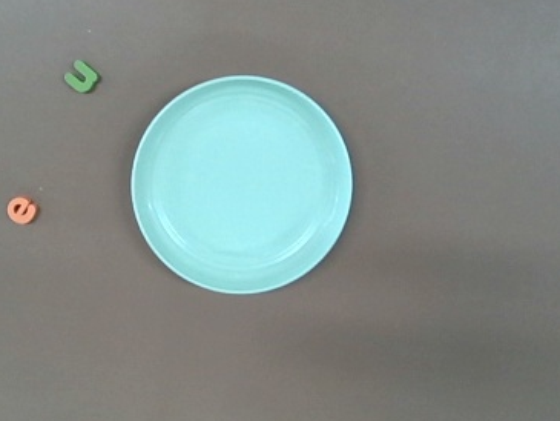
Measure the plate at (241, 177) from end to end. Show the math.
Physical span ≈ 19.7 cm
Opposite edges: (132, 184), (352, 184)
Apparent span = 352 − 132 = 220 px
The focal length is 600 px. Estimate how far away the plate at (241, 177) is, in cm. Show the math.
Distance from the camera = focal length × physical span ÷ apparent span = 600 × 19.7 ÷ 220 = 53.7 cm
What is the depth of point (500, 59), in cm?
52.2
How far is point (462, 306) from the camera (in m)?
0.577
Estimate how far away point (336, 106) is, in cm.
53.6
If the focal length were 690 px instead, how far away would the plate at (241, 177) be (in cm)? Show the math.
Distance from the camera = focal length × physical span ÷ apparent span = 690 × 19.7 ÷ 220 = 61.8 cm
